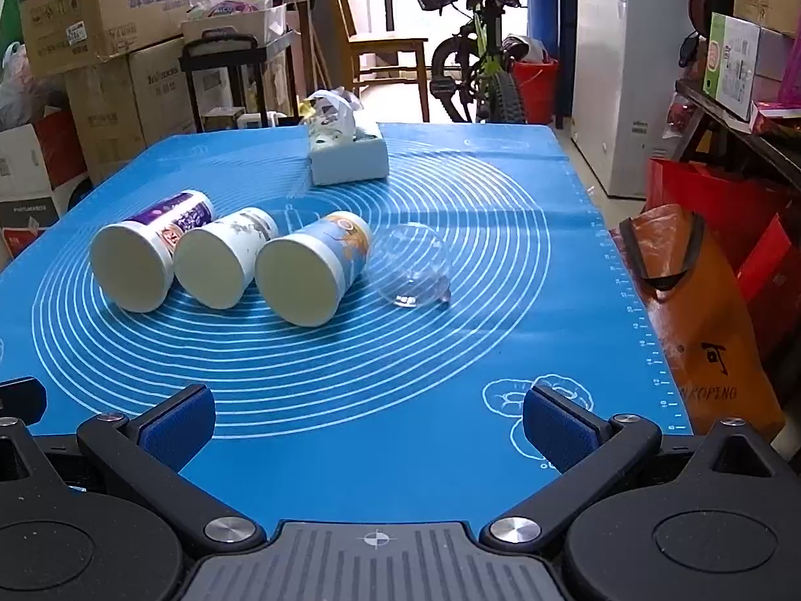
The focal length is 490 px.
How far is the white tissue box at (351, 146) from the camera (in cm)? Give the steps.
True size ≈ 9.1 cm
Opposite edges: (309, 152), (385, 142)
Apparent size = √((385 − 309)² + (152 − 142)²) = 77 px
Distance from the camera = focal length × true size / apparent size = 490 × 9.1 / 77 = 57.9 cm
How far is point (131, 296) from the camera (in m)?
0.38
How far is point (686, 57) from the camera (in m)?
1.12
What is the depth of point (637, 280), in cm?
68.3
